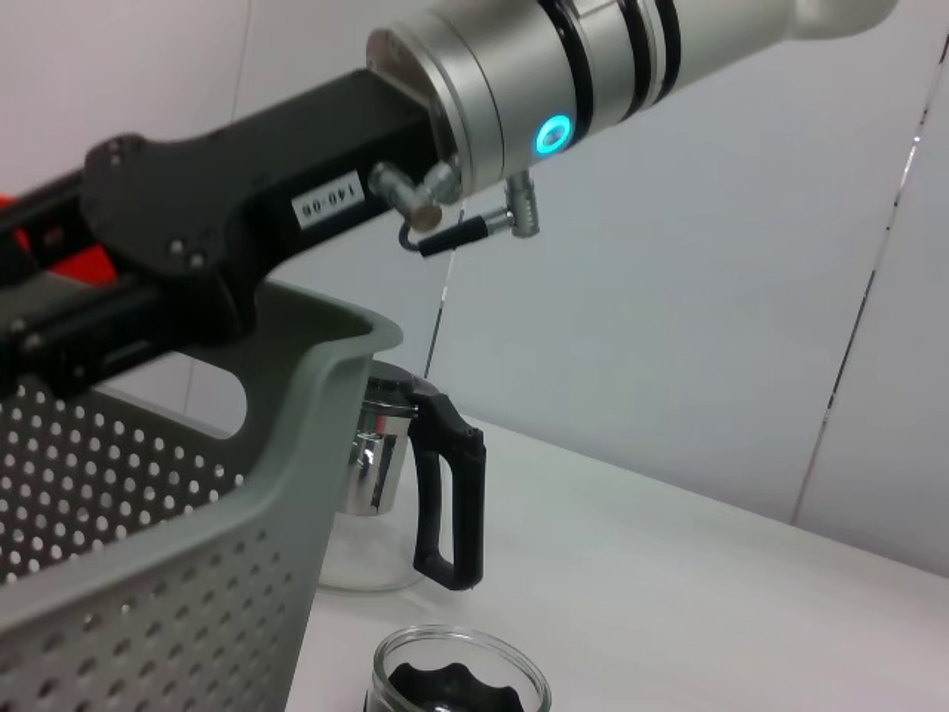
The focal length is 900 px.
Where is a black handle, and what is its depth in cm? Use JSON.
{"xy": [439, 430], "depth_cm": 49.2}
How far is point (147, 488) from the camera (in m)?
0.351
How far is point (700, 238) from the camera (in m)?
0.825
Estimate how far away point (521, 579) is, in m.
0.586
